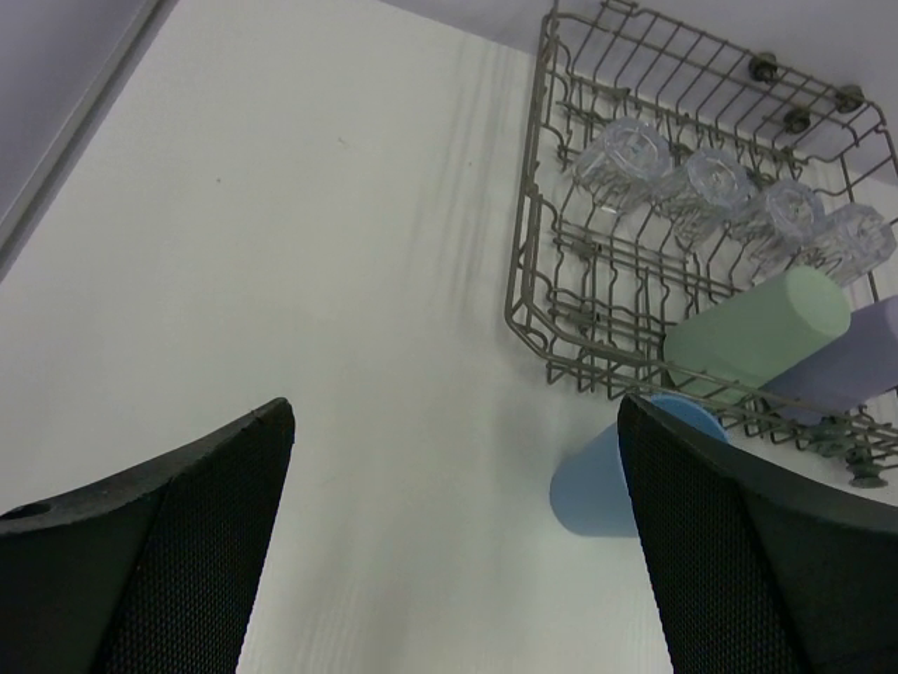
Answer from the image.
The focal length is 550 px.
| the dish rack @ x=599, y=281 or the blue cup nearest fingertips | The blue cup |
